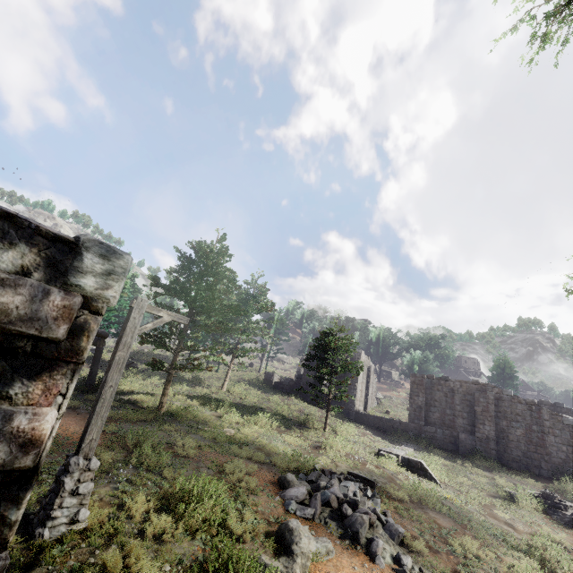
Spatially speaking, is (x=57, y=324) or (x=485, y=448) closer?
(x=57, y=324)

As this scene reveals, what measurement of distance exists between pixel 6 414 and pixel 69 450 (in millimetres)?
10022

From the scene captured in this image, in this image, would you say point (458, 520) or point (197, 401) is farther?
point (197, 401)

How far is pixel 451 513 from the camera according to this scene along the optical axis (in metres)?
12.1

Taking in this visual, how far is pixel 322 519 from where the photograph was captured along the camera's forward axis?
8375 mm

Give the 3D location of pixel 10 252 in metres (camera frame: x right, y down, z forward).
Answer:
(-1.91, -0.24, 1.98)

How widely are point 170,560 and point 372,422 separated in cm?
2488

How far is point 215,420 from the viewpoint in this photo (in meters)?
15.4

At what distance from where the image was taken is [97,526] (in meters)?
5.66

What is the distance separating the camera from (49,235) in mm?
2162

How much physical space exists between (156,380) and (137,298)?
18386mm

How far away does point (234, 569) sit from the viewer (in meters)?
5.31

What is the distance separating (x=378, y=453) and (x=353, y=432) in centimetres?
393

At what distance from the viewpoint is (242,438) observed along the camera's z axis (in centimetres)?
1387

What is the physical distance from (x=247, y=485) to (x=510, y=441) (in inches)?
919

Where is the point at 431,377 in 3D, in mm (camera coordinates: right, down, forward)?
(13322, 8321, 26234)

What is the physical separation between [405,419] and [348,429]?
16.0 metres

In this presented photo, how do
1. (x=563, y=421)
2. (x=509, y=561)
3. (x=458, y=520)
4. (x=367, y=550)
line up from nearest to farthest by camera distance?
(x=367, y=550)
(x=509, y=561)
(x=458, y=520)
(x=563, y=421)

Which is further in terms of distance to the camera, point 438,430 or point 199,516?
point 438,430

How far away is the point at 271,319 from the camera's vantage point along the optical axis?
47531mm

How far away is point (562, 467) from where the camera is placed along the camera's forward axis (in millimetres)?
20062

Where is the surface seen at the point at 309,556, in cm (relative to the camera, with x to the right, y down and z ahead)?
(49, 582, 617)

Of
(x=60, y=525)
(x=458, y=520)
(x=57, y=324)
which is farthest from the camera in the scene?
(x=458, y=520)
